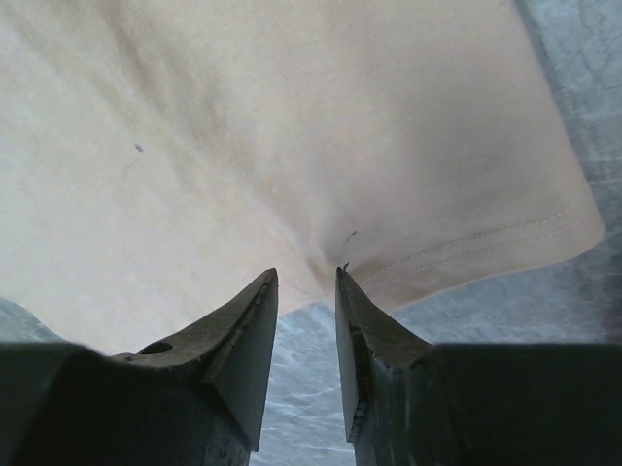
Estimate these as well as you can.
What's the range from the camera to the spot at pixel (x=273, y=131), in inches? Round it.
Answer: roughly 6 inches
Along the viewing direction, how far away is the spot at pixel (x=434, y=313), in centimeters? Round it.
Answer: roughly 21 centimeters
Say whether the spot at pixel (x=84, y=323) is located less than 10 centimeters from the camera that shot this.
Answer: no
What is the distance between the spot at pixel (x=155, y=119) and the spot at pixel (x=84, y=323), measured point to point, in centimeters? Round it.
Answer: roughly 20 centimeters
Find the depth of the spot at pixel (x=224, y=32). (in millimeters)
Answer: roughly 129 millimeters
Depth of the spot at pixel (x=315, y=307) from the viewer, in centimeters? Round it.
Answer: roughly 22 centimeters
